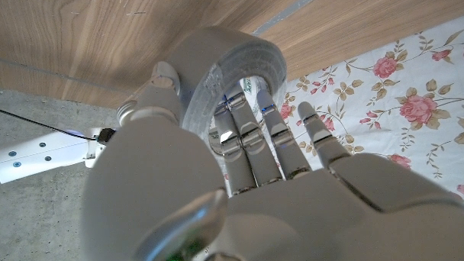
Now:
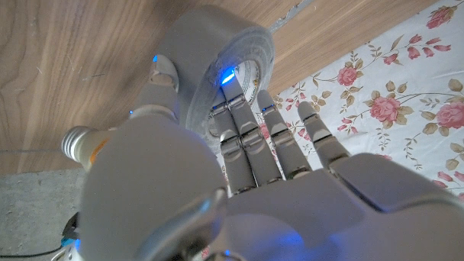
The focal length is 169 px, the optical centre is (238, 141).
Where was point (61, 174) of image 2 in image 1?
[95, 109]
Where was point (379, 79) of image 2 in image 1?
[421, 76]
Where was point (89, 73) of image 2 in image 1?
[133, 9]
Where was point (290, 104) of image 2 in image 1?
[316, 87]
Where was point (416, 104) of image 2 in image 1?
[456, 109]
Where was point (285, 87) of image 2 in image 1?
[314, 69]
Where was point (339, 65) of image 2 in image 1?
[379, 53]
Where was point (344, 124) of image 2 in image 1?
[368, 118]
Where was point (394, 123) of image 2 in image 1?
[424, 125]
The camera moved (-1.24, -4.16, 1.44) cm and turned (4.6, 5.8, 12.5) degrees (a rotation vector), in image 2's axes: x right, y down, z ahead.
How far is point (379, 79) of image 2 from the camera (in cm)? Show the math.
Match in image 1: (421, 76)
Lens distortion: small, but non-square pixels can throw off triangulation
Depth ≈ 39.4 cm
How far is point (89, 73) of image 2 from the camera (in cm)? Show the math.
Match in image 1: (133, 9)
Lens distortion: small, but non-square pixels can throw off triangulation
Depth ≈ 28.8 cm
